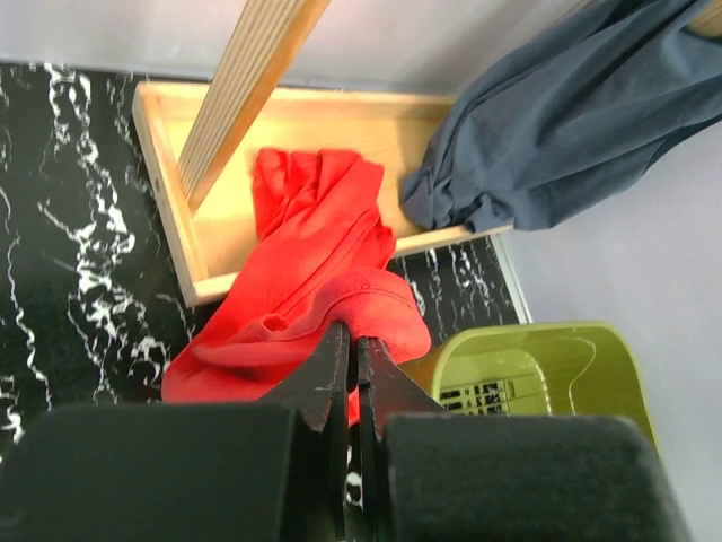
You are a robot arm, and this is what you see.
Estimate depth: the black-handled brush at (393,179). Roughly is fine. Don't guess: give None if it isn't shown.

None

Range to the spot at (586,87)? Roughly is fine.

Somewhere near 534 mm.

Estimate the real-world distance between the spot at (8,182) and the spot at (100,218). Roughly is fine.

About 82 mm, straight-line.

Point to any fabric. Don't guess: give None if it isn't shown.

(309,265)

